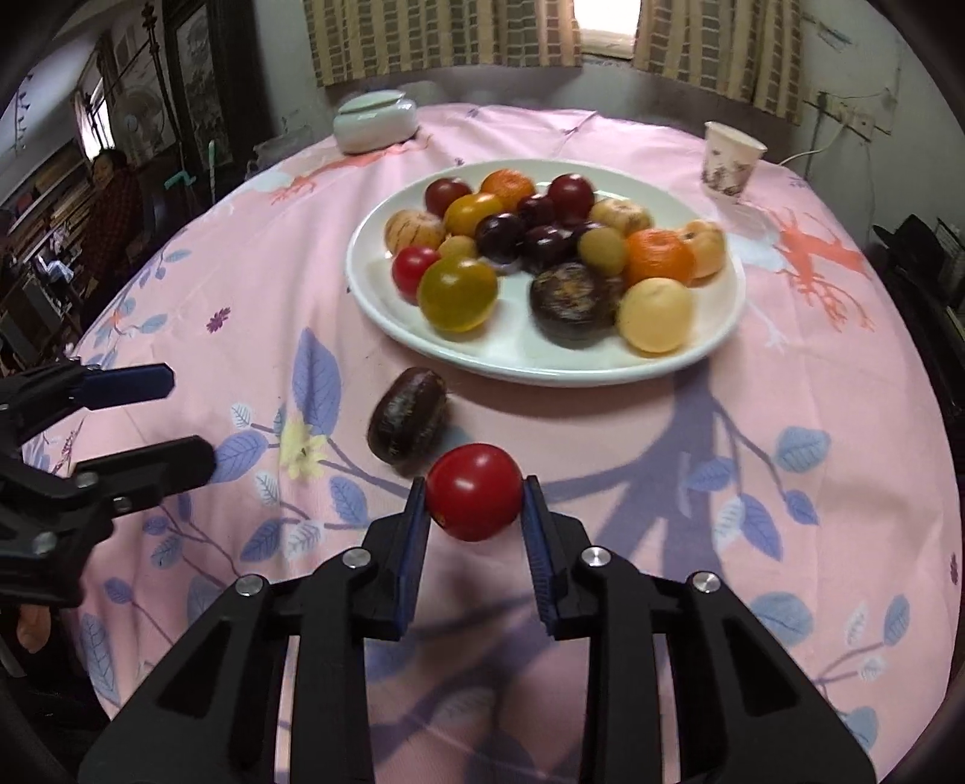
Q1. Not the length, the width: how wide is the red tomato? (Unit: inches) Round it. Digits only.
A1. 1

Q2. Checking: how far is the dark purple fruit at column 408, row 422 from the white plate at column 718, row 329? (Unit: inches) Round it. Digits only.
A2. 6

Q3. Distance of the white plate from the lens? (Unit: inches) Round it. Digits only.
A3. 6

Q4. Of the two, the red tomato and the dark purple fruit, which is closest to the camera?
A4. red tomato

